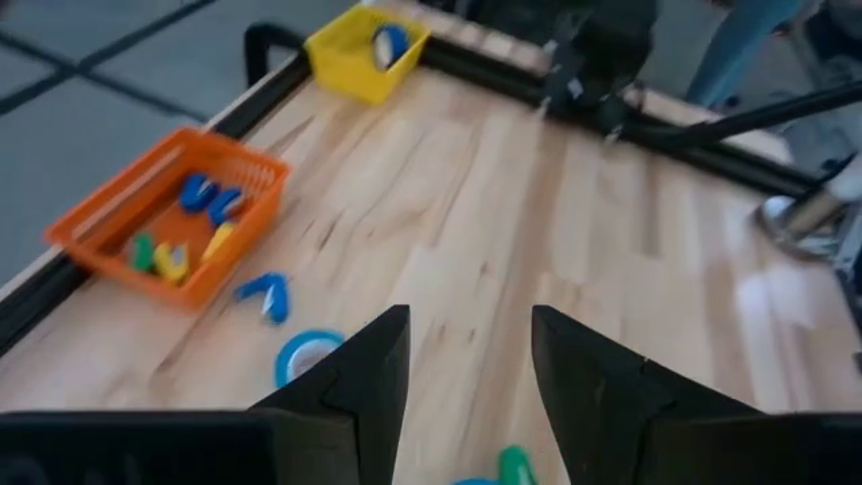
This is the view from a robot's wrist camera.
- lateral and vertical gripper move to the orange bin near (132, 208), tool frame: 26.6 centimetres left, 3.9 centimetres down
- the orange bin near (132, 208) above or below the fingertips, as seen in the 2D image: above
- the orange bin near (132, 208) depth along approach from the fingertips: 25.7 centimetres
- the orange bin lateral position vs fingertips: 26.6 centimetres left
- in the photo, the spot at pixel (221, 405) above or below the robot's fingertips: below
